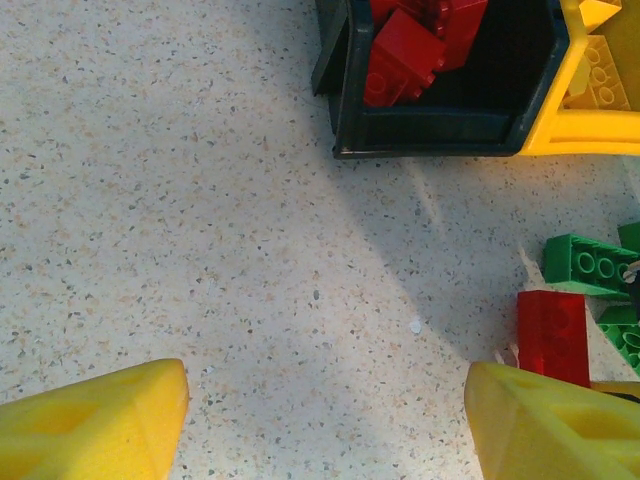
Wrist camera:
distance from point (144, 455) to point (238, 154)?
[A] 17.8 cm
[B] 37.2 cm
A
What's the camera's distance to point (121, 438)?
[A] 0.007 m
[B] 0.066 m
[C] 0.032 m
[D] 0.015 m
B
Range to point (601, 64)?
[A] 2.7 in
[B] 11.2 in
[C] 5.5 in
B
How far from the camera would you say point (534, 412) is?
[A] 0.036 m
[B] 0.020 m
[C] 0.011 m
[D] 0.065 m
D
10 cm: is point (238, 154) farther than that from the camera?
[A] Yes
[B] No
A
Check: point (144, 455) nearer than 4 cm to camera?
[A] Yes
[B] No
B
